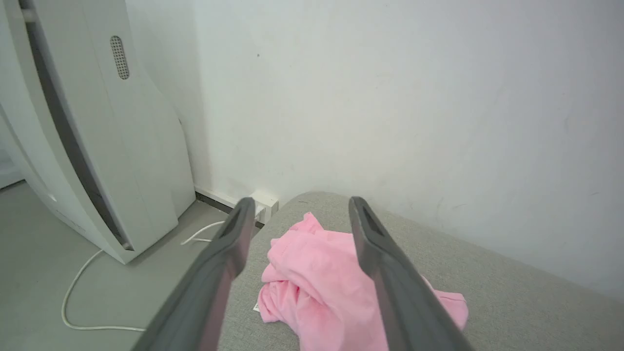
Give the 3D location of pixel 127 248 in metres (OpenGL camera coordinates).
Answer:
(-0.544, -0.237, -0.709)

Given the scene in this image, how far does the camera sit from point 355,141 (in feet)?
1.942

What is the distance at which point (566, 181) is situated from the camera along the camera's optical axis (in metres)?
0.440

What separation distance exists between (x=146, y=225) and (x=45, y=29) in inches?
21.31

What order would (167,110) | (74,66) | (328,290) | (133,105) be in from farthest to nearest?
(167,110)
(133,105)
(74,66)
(328,290)

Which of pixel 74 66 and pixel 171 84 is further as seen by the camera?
pixel 171 84

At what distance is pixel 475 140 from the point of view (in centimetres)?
47.9

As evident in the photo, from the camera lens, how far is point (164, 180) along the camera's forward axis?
744mm

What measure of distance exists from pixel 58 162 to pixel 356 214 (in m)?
0.642

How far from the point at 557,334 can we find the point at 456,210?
0.973ft

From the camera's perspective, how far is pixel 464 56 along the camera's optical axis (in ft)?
1.400

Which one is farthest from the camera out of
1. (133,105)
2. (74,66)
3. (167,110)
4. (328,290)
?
(167,110)

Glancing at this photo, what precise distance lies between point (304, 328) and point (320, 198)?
0.300 m

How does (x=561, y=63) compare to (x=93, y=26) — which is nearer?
(x=561, y=63)

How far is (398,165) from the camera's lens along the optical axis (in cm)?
57.2

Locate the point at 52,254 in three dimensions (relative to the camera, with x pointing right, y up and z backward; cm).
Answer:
(-82.0, -27.3, -73.0)

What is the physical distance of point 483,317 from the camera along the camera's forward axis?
300mm

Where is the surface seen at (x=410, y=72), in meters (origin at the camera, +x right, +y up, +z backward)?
(0.198, 0.191, -0.475)

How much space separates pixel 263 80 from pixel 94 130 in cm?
38.6

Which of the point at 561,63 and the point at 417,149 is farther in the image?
the point at 417,149

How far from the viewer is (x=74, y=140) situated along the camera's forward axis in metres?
0.493

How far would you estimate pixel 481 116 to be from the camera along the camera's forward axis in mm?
456

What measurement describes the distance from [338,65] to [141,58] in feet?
2.200
